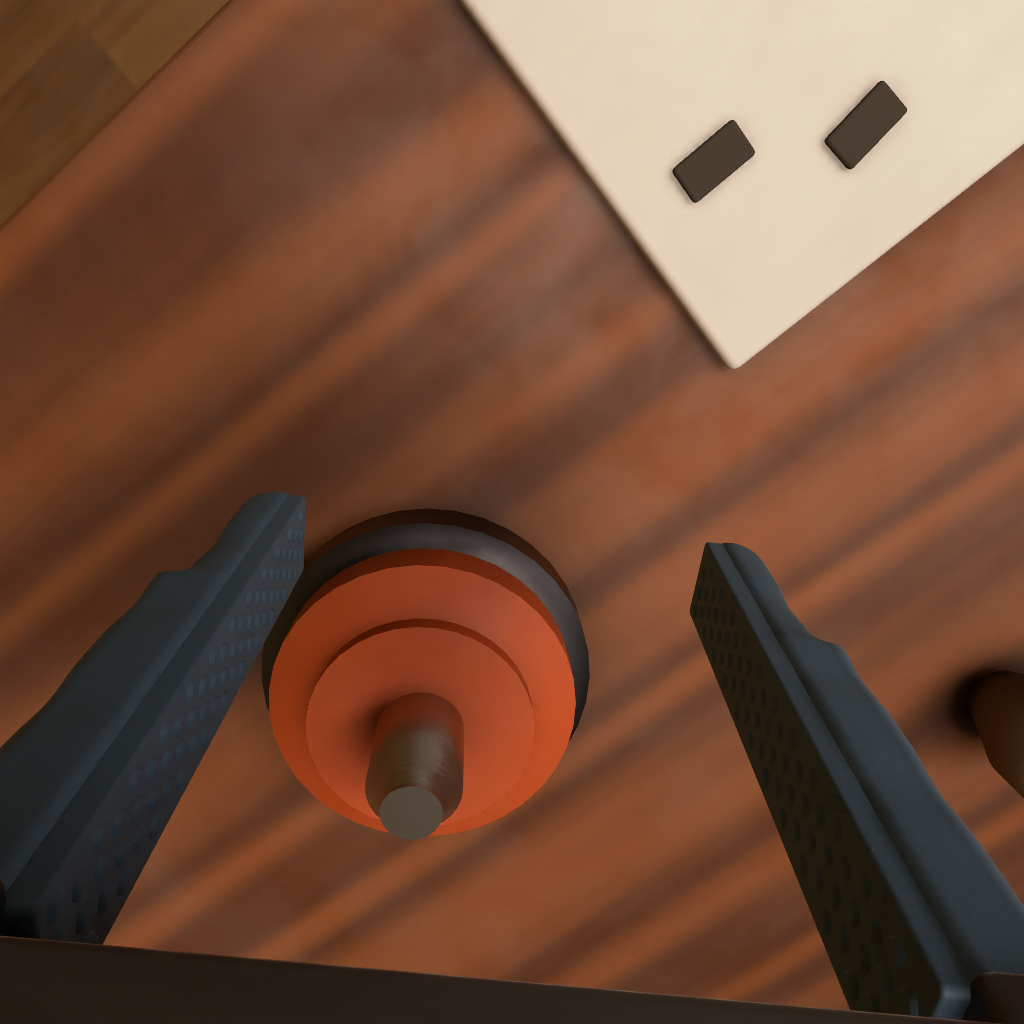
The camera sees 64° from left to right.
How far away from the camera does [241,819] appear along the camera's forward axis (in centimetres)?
30.6

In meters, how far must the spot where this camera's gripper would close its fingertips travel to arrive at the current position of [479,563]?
0.086

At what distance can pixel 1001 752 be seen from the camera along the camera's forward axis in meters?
0.271

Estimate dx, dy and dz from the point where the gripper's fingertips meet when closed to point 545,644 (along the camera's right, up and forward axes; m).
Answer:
(0.012, -0.032, 0.081)

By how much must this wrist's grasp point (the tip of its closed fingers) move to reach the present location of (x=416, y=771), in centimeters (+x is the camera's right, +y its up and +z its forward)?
(-2.3, -5.8, 4.1)

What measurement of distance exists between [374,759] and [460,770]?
0.023 m

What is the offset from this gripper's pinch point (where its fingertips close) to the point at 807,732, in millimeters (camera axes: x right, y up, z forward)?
(41, -21, -59)

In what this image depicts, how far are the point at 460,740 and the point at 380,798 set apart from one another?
29mm

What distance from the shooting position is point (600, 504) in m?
0.275

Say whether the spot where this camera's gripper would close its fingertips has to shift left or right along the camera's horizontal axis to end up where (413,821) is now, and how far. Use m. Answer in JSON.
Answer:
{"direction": "left", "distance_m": 0.023}

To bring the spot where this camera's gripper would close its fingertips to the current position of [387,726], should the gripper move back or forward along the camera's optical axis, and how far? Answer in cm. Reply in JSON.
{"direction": "forward", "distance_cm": 5.9}

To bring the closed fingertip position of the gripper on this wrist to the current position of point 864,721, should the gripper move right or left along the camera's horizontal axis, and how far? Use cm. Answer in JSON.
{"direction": "right", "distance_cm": 5.0}

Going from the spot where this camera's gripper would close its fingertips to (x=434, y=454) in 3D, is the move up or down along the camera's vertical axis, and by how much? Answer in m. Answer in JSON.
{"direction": "up", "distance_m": 0.028}

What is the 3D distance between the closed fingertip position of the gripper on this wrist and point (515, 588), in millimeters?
83

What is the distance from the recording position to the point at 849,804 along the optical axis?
96mm

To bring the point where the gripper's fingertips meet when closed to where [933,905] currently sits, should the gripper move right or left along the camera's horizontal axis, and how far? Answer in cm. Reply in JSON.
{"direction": "right", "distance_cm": 4.5}

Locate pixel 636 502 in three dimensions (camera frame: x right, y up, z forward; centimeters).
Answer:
(4.2, 0.3, 27.5)

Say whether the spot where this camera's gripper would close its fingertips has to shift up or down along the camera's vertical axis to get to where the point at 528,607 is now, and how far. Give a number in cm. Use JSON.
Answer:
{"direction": "down", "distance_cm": 2.0}

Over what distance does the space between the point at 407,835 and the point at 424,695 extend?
4.1cm

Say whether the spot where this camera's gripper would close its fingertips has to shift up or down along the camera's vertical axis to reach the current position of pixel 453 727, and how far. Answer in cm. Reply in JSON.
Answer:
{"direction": "down", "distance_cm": 5.2}
